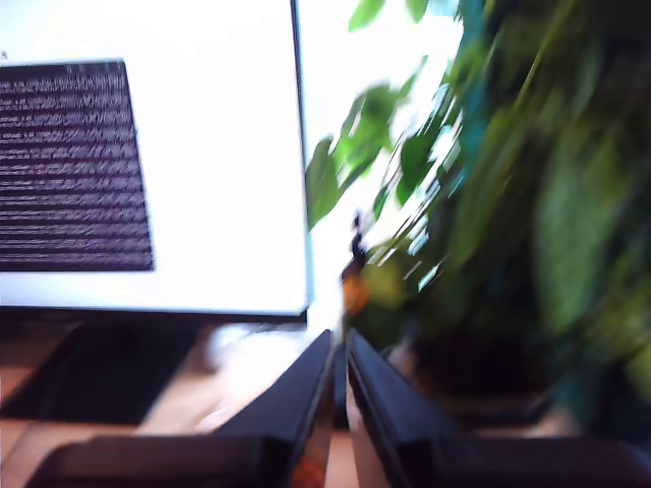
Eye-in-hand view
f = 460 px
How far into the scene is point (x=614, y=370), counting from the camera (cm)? 47.6 cm
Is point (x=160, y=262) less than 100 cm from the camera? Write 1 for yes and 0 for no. 1
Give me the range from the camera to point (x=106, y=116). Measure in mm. 430 mm
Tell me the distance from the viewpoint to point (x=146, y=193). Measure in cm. 45.2 cm
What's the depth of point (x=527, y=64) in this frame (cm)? 44.9 cm
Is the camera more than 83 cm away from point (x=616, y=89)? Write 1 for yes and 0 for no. 0
